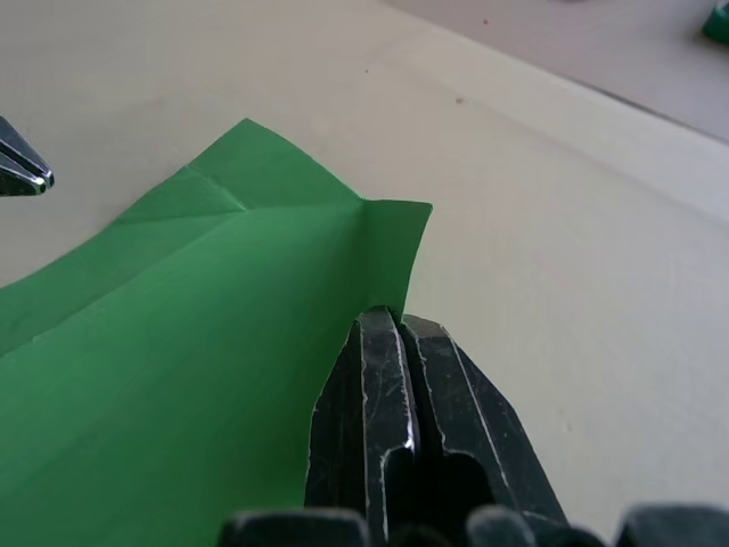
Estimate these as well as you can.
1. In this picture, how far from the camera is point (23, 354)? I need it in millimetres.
128 millimetres from the camera.
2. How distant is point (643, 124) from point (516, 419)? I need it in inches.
~7.7 inches
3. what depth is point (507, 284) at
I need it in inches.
About 6.1 inches.
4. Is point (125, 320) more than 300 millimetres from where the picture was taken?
Nope.
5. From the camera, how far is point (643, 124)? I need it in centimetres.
Point (643, 124) sits about 20.3 centimetres away.
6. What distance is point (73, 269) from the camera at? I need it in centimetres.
About 15.3 centimetres.
